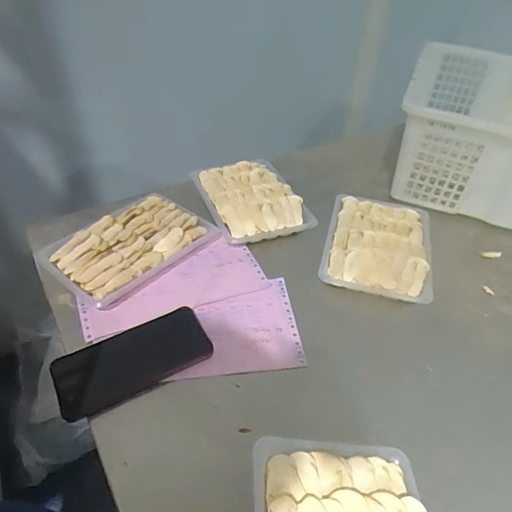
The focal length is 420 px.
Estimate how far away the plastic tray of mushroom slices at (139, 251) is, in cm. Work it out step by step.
Edge pixels: (62, 285), (185, 208)
Physical size across the view ≈ 20.0 cm
Size in pixels = √((185 - 62)² + (285 - 208)²) = 145 px
Distance = focal length × physical size / size in pixels = 420 × 20.0 / 145 = 57.9 cm
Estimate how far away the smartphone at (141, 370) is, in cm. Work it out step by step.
Edge pixels: (56, 395), (205, 331)
Physical size across the view ≈ 17.8 cm
Size in pixels = √((205 - 56)² + (395 - 331)²) = 162 px
Distance = focal length × physical size / size in pixels = 420 × 17.8 / 162 = 46.1 cm
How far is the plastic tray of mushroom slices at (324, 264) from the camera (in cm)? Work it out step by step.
Edge pixels: (322, 252), (433, 276)
Physical size across the view ≈ 16.5 cm
Size in pixels = √((433 - 322)² + (276 - 252)²) = 114 px
Distance = focal length × physical size / size in pixels = 420 × 16.5 / 114 = 60.8 cm
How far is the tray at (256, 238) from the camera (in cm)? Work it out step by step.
Edge pixels: (190, 174), (317, 224)
Physical size across the view ≈ 21.9 cm
Size in pixels = √((317 - 190)² + (224 - 174)²) = 136 px
Distance = focal length × physical size / size in pixels = 420 × 21.9 / 136 = 67.6 cm
